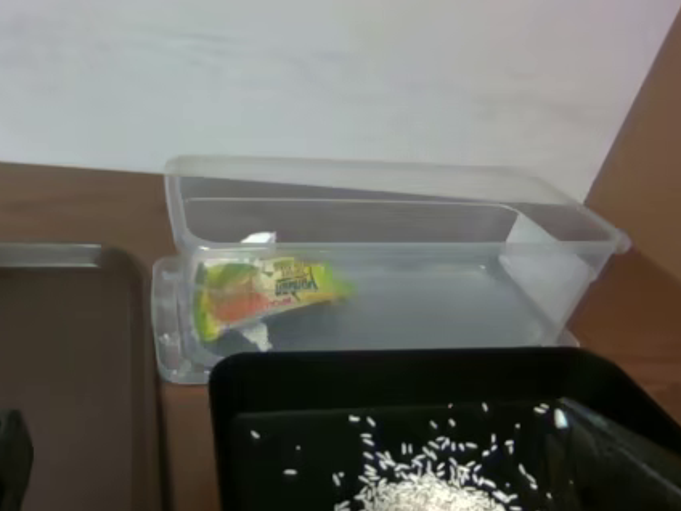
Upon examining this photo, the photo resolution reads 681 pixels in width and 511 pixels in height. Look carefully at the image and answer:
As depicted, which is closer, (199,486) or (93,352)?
(199,486)

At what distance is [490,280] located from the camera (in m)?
0.387

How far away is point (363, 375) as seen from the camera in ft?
1.059

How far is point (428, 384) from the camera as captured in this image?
0.343 metres

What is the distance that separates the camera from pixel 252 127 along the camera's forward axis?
1.910 feet

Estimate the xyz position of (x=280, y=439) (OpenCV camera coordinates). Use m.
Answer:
(-0.035, 0.106, 0.298)

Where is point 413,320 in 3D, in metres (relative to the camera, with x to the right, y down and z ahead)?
(0.050, 0.046, 0.377)

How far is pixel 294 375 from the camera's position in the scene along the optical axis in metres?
0.307

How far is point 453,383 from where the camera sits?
349 mm

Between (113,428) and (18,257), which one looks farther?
(18,257)

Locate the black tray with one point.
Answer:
[248,372]

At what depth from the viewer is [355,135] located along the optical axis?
0.617 meters

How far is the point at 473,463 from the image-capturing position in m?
0.316

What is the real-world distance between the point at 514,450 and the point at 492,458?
1.9 cm

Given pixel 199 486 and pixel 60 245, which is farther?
pixel 60 245

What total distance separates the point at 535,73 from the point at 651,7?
138 mm

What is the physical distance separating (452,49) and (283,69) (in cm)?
18.8

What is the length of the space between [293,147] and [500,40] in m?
0.256
